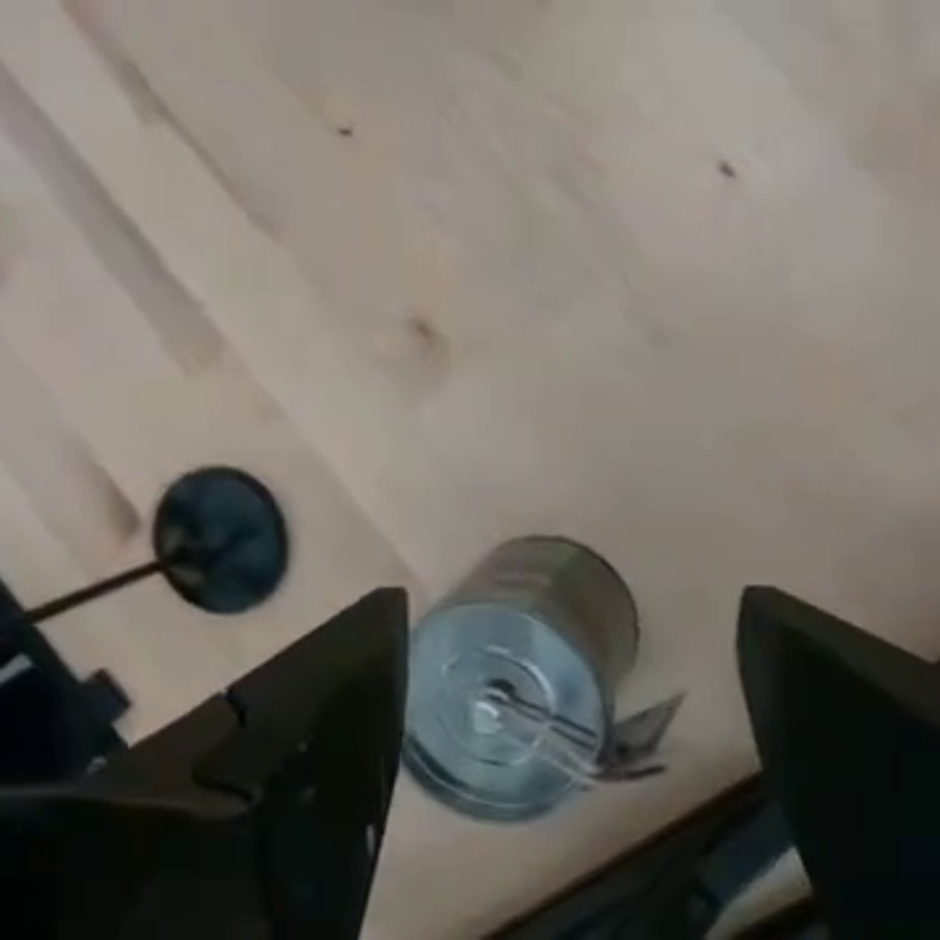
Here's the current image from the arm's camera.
**Should the black holder @ 215,533 be slid right or left to be centred horizontally, assuming the camera doesn't move?**
right

**Which way must the silver candle stick holder @ 518,672 move to reach the black holder @ 215,533, left or right?**
left

**Should the gripper be moved down or up in the picture so that it moves toward the silver candle stick holder @ 518,672?**
down

**Is 200 millimeters forward too far, in the sense that the gripper's fingertips would go past the silver candle stick holder @ 518,672? Yes or no?**
yes

